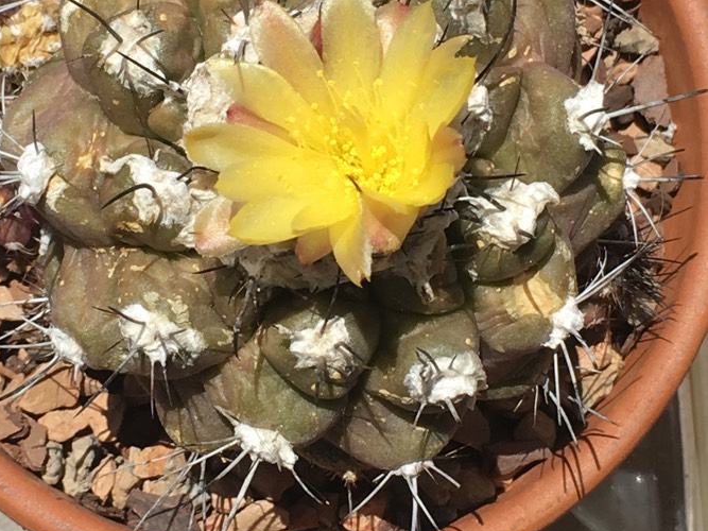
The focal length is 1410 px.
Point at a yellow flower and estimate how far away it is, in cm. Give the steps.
Location: (337, 131)
Edges: (245, 241), (432, 14)
Size in pixels = √((432 - 245)² + (241 - 14)²) = 294 px
Real size ≈ 3.5 cm
Depth = focal length · real size / size in pixels = 1410 · 3.5 / 294 = 16.8 cm
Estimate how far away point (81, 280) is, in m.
0.204
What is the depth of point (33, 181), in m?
0.197
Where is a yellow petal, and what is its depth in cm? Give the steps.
Location: (280, 177)
Edges: (217, 182), (339, 174)
Size in pixels = √((339 - 217)² + (182 - 174)²) = 122 px
Real size ≈ 1.5 cm
Depth = focal length · real size / size in pixels = 1410 · 1.5 / 122 = 17.3 cm
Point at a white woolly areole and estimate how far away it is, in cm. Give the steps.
Location: (161, 194)
Edges: (101, 159), (194, 220)
Size in pixels = √((194 - 101)² + (220 - 159)²) = 111 px
Real size ≈ 1.5 cm
Depth = focal length · real size / size in pixels = 1410 · 1.5 / 111 = 19.1 cm
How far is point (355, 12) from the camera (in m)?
0.173
